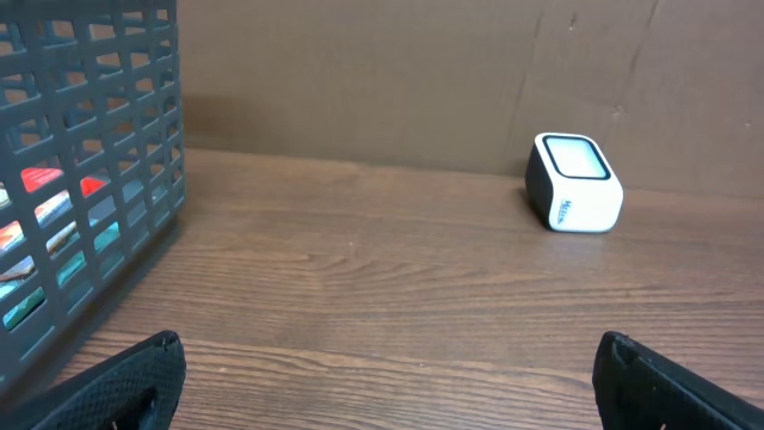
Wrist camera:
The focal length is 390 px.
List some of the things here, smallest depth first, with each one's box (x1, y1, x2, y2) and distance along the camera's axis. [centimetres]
gray plastic basket: [0, 0, 185, 399], 28.4 cm
white and black cube: [525, 133, 623, 233], 46.2 cm

